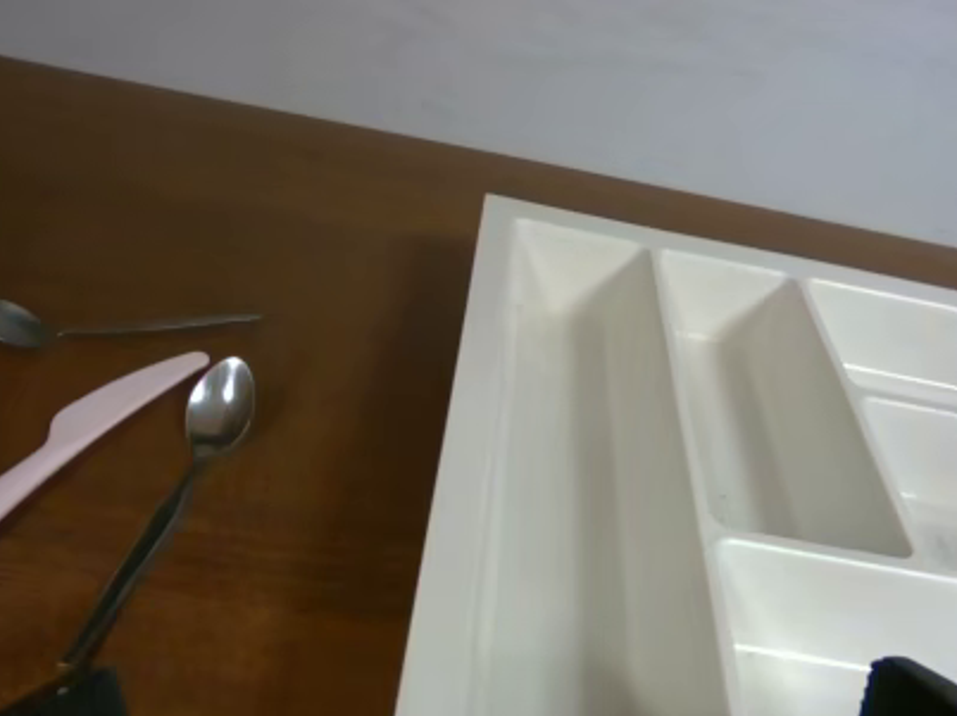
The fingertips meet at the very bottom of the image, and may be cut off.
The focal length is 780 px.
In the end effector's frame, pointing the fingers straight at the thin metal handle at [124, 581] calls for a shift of 12.6 cm left and 8.7 cm down.
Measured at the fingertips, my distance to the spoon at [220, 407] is 24.3 cm.
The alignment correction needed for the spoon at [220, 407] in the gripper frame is 11.1 cm left and 5.5 cm down.
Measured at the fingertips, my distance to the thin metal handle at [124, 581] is 20.6 cm.
